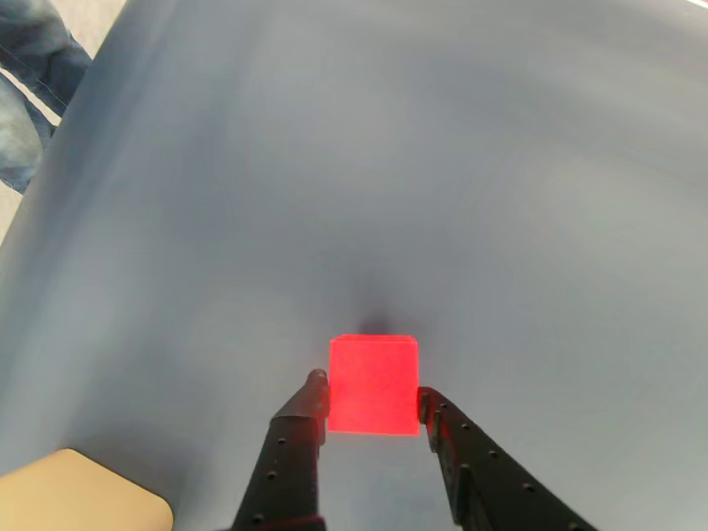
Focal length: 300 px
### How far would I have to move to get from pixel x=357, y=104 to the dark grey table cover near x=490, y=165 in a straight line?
0.091 m

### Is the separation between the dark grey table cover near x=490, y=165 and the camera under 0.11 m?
nope

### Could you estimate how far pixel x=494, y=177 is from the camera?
0.186 m

